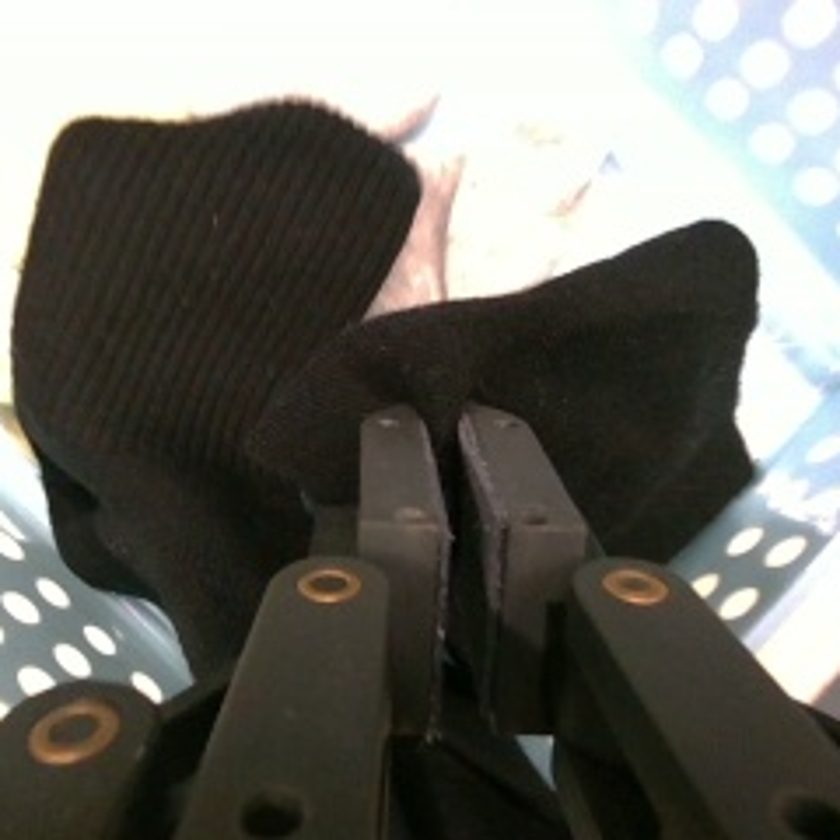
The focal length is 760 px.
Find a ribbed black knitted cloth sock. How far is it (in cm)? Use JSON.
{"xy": [218, 236], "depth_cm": 15.7}
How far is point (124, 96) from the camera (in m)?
0.194
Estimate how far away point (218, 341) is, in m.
0.158
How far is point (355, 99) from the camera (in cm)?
19.1
